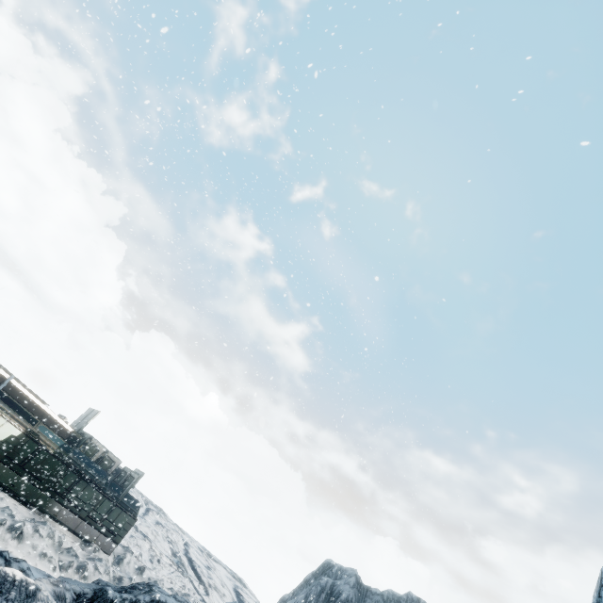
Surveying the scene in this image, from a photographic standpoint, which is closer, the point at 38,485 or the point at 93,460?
the point at 38,485

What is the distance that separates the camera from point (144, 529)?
36.3 metres

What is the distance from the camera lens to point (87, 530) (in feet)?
72.2

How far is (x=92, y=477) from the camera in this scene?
22375mm

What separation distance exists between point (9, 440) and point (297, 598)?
30.8 metres

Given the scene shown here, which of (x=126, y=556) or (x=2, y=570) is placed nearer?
(x=2, y=570)

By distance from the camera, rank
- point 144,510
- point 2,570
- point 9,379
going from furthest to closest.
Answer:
point 144,510
point 9,379
point 2,570

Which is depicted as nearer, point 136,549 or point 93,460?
point 93,460

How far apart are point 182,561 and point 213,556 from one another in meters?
22.2

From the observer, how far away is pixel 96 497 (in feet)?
74.4

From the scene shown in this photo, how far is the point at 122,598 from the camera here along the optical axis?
1369cm

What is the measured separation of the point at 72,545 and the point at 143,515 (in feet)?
80.7

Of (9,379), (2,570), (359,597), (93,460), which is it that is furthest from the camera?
(359,597)

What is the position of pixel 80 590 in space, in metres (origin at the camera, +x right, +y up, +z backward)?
(-10.08, -13.18, -13.76)

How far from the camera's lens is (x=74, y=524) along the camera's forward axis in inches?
849

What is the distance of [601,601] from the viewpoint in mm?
15180

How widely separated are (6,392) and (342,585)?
111 feet

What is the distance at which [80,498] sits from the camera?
72.1 ft

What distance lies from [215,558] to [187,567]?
21.8 meters

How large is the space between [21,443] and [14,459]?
97 cm

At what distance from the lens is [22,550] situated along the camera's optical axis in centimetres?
1603

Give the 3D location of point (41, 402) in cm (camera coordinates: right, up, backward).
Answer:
(-2085, -814, -2422)

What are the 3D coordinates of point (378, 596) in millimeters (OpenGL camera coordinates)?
(7505, -28870, -29469)
